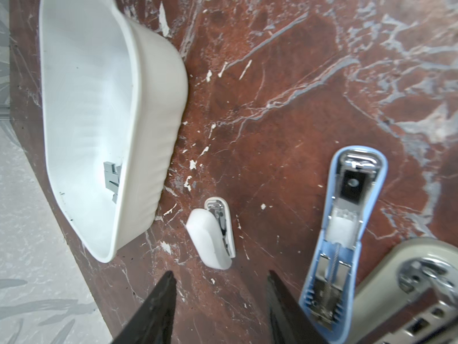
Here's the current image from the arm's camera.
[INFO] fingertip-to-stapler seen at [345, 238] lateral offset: right: 81 mm
